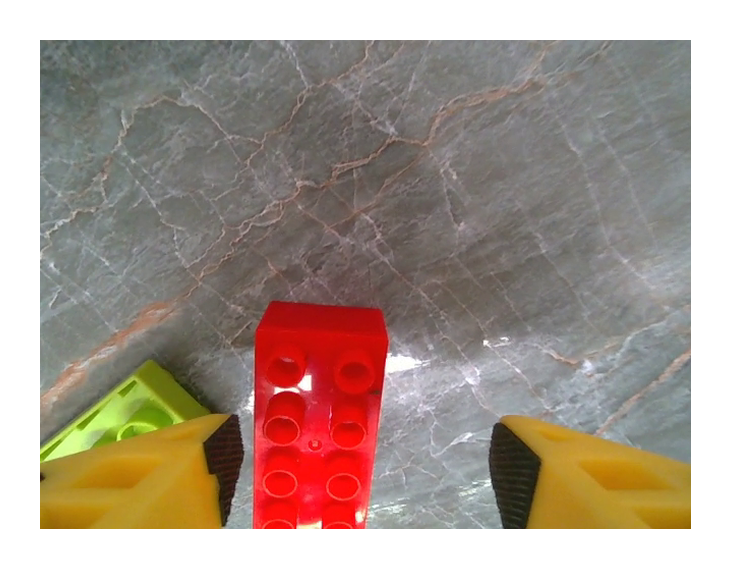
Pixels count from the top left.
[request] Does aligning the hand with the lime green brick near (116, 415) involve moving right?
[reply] no
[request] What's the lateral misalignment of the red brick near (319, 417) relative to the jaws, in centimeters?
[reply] left: 1.2 cm
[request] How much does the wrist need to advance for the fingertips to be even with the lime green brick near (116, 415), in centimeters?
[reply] about 1.2 cm
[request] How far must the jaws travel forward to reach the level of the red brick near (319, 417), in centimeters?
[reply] about 0.7 cm
